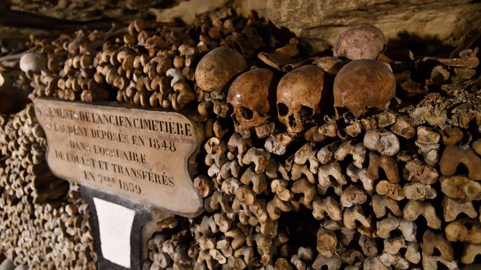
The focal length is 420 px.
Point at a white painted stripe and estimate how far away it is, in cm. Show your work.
Position in the image: (115, 231)
Edges: (109, 201), (121, 265)
Span in the image = √((121 - 109)² + (265 - 201)²) = 65 px
True span ≈ 21.3 cm
Distance = focal length × true span / span in the image = 420 × 21.3 / 65 = 137.6 cm
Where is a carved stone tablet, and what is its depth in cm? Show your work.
Position in the image: (124, 151)
Edges: (38, 121), (192, 175)
Span in the image = √((192 - 38)² + (175 - 121)²) = 163 px
True span ≈ 48.3 cm
Distance = focal length × true span / span in the image = 420 × 48.3 / 163 = 124.5 cm
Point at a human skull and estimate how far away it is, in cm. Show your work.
Position in the image: (300, 95)
Edges: (287, 130), (314, 66)
Span in the image = √((314 - 287)² + (130 - 66)²) = 69 px
True span ≈ 15.1 cm
Distance = focal length × true span / span in the image = 420 × 15.1 / 69 = 91.9 cm
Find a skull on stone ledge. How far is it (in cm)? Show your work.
Position in the image: (252, 98)
Edges: (239, 131), (263, 68)
Span in the image = √((263 - 239)² + (131 - 68)²) = 67 px
True span ≈ 15.5 cm
Distance = focal length × true span / span in the image = 420 × 15.5 / 67 = 97.2 cm
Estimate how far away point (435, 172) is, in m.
0.80
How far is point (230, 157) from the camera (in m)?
1.06
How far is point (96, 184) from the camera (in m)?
1.38
